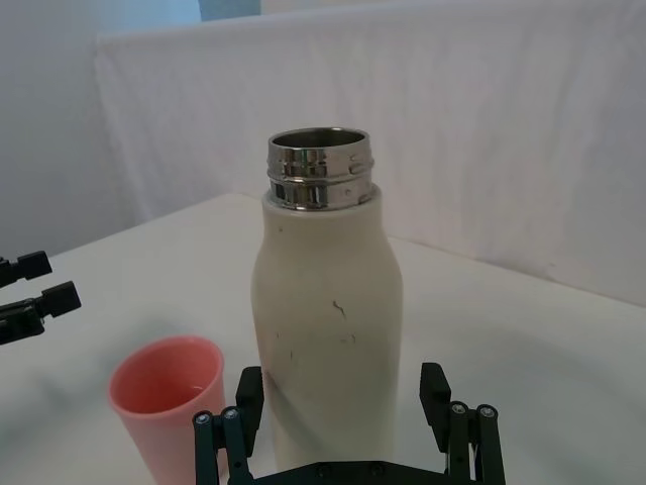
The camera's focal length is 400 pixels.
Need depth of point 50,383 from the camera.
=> Estimated at 34.8cm.
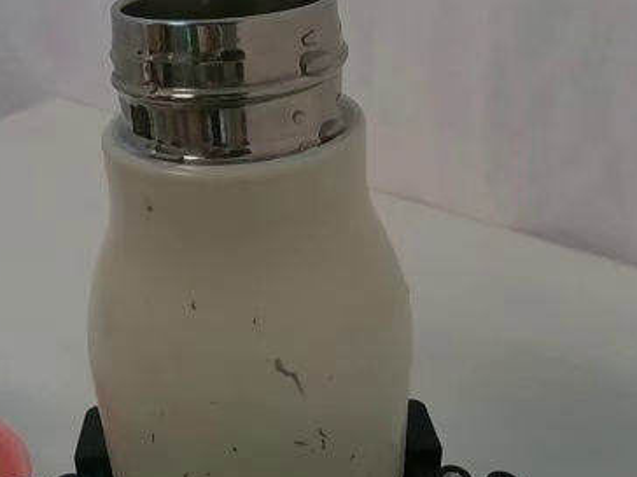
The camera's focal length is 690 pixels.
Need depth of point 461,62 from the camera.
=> Estimated at 44.7cm.
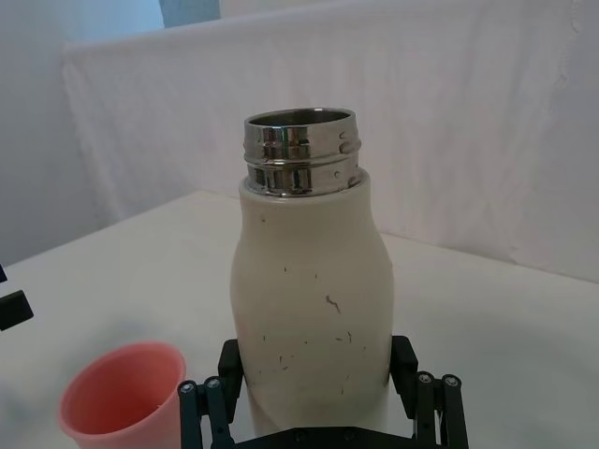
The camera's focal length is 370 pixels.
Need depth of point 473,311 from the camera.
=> Estimated at 36.0cm.
